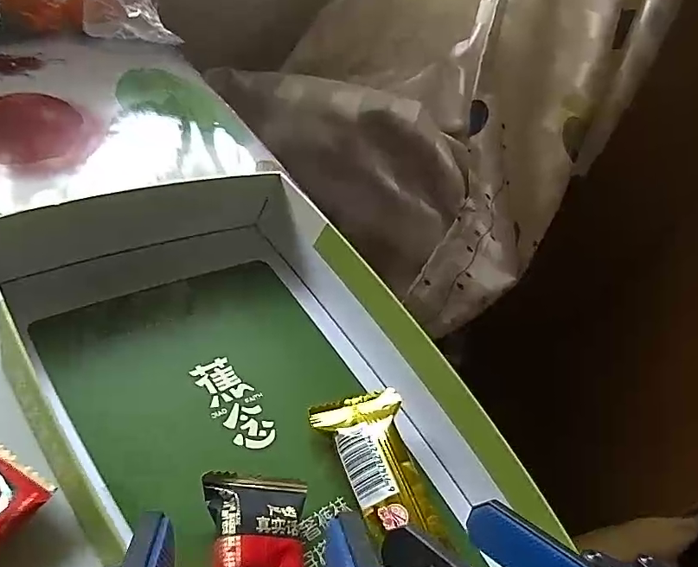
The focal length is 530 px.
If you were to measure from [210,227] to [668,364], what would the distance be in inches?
29.82

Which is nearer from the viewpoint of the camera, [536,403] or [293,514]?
[293,514]

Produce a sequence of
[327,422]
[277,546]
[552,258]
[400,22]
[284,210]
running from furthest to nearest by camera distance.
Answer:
[552,258]
[400,22]
[284,210]
[327,422]
[277,546]

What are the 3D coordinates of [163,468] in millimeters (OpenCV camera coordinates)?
(-61, 61, 160)

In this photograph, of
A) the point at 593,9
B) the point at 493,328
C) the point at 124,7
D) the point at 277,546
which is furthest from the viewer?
the point at 493,328

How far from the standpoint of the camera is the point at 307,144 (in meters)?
0.56

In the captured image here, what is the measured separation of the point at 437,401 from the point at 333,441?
50 millimetres

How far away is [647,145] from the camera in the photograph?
0.62 m

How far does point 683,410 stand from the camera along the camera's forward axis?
2.335 ft

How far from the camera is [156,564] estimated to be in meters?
0.09

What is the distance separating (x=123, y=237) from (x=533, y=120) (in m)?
0.48

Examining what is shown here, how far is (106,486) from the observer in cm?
14.6

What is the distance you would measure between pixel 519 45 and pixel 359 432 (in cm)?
49.0

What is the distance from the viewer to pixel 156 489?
0.506ft

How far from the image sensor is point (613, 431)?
2.611ft

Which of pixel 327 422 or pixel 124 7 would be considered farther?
pixel 124 7

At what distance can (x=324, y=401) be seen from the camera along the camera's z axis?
0.707 ft

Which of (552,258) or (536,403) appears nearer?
(552,258)

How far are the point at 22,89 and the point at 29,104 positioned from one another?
2.1 centimetres

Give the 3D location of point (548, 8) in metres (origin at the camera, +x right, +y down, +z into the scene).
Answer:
(0.231, -0.312, 0.506)

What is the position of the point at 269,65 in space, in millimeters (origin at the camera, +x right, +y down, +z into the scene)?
(-87, -280, 631)

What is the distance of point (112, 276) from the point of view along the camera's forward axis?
0.20 metres

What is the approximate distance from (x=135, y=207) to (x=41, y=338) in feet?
0.22
